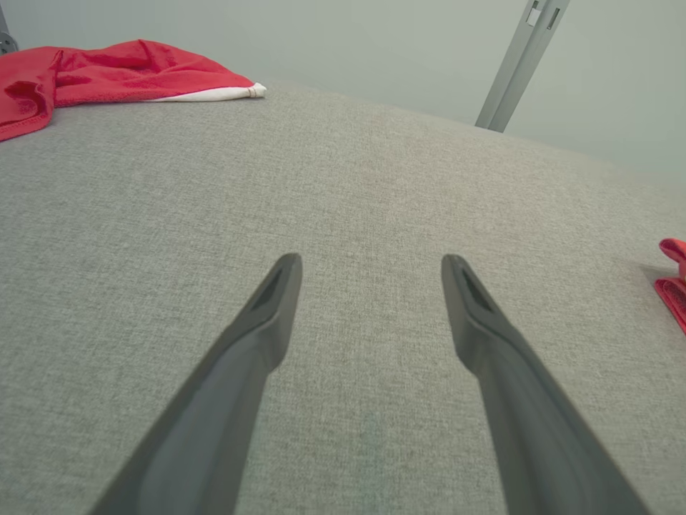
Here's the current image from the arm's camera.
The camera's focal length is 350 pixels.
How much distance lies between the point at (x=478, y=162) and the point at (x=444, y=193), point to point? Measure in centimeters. 7.5 centimeters
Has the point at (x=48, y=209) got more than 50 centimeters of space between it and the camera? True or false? false
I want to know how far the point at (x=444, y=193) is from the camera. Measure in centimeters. 26.3 centimeters
